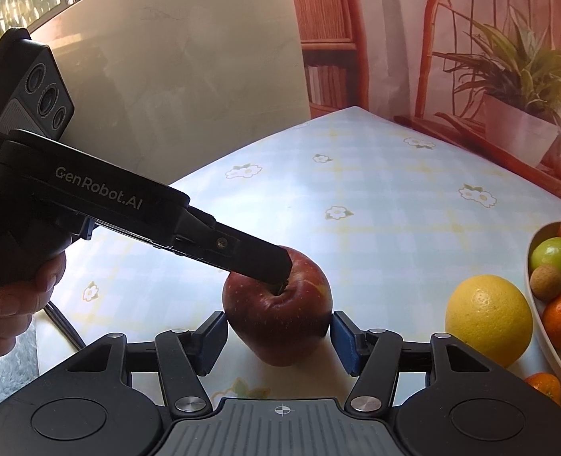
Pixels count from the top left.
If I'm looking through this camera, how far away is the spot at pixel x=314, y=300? 12.5 centimeters
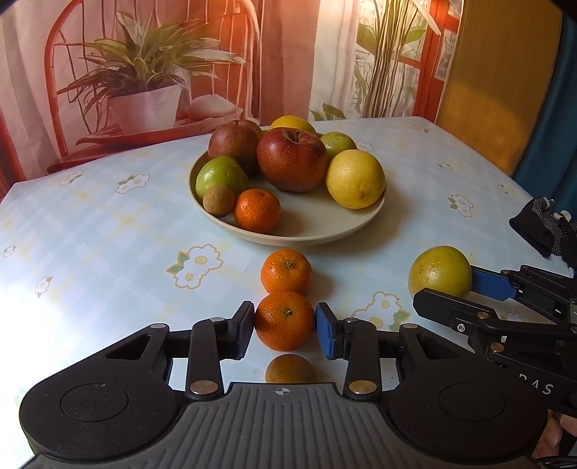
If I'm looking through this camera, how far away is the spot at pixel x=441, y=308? 13.8 centimeters
